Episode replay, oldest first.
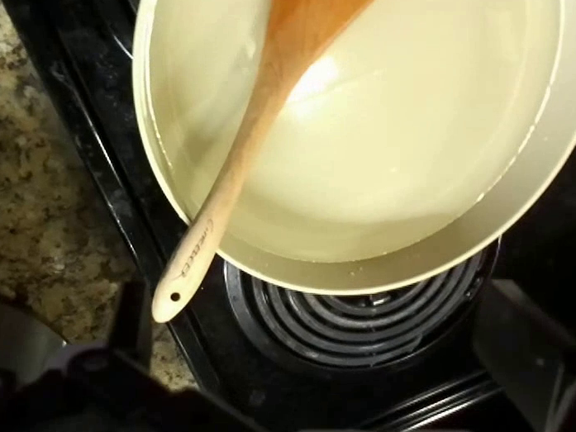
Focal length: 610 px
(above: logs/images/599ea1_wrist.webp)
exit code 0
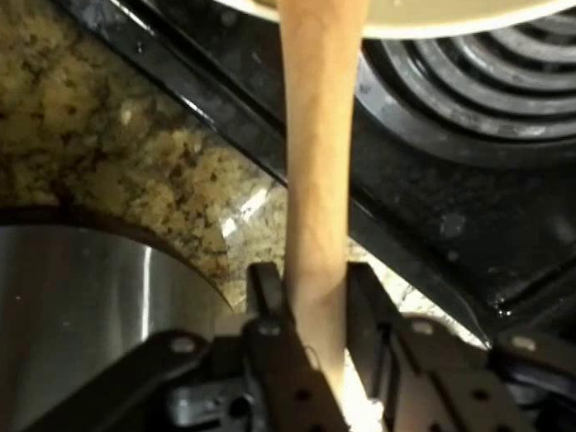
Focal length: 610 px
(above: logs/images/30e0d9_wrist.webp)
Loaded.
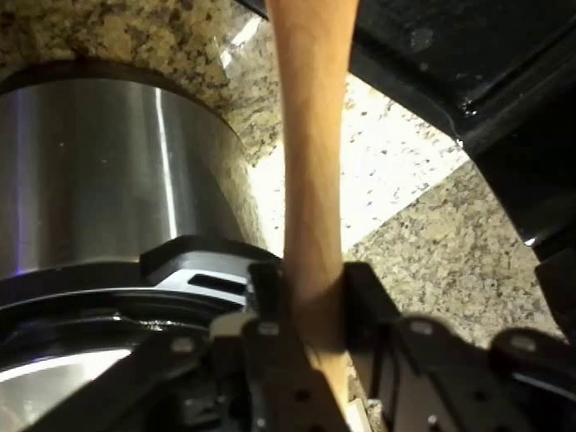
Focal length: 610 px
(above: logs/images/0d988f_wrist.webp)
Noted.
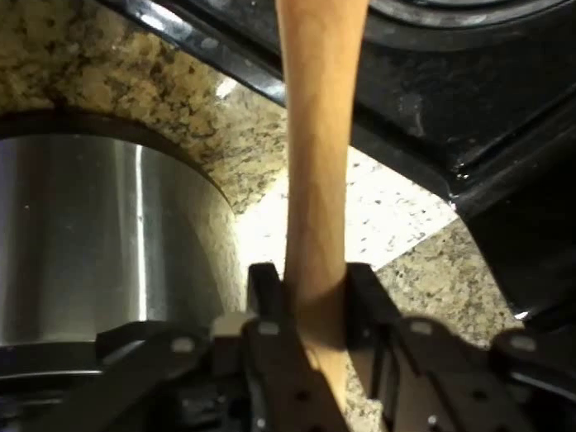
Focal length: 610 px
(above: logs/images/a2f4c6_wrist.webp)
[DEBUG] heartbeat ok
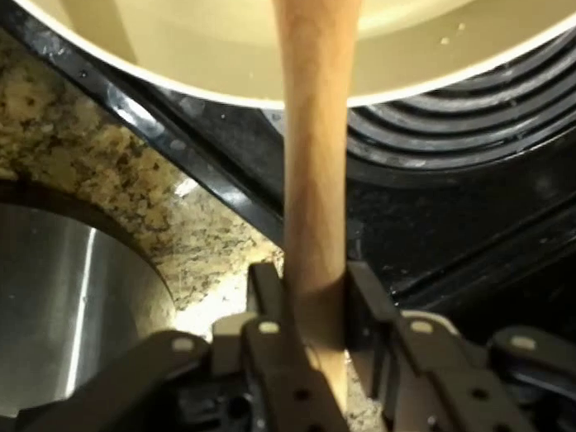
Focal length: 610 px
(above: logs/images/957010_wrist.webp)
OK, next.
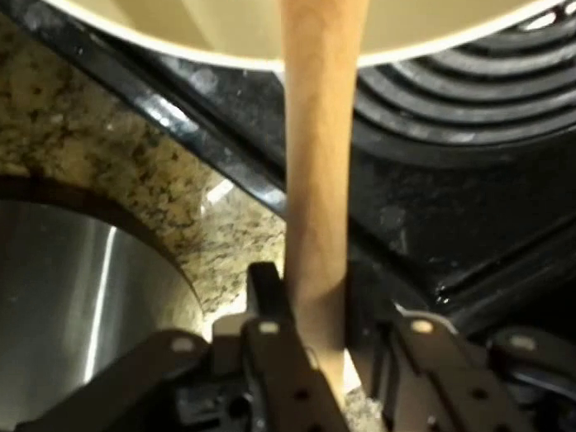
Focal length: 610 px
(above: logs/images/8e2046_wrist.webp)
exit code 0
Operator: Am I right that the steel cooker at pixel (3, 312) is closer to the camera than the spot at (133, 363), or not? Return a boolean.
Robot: False
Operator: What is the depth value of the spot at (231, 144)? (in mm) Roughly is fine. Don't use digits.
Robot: Two hundred ninety millimetres
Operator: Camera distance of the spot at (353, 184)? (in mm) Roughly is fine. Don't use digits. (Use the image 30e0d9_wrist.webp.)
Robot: Three hundred one millimetres
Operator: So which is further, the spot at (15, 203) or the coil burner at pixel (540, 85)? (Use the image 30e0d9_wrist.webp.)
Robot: The spot at (15, 203)
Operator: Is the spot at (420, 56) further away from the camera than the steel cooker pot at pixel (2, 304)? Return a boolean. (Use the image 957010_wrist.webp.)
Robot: False
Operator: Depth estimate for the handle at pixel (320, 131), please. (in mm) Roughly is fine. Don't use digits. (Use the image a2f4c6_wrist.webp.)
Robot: One hundred fifty-six millimetres
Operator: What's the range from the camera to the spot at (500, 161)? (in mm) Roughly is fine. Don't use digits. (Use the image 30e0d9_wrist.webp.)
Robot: Three hundred eight millimetres
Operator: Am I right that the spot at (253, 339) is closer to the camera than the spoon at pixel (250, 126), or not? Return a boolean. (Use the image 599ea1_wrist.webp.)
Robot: False
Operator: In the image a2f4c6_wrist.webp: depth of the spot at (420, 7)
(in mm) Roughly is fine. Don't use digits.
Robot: Two hundred ninety-six millimetres
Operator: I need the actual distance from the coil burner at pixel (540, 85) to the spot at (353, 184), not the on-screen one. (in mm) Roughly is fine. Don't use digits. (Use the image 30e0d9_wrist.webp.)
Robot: Eighty-eight millimetres
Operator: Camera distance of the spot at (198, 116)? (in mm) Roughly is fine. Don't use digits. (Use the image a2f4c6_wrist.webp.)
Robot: Four hundred four millimetres
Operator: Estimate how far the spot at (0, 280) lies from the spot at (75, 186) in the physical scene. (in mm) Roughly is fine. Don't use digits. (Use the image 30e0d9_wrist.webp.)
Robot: Eighty-six millimetres
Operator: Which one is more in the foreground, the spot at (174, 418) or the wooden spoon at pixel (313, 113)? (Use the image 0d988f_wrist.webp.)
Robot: The spot at (174, 418)
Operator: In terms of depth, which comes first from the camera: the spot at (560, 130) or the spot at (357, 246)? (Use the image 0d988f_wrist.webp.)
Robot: The spot at (560, 130)
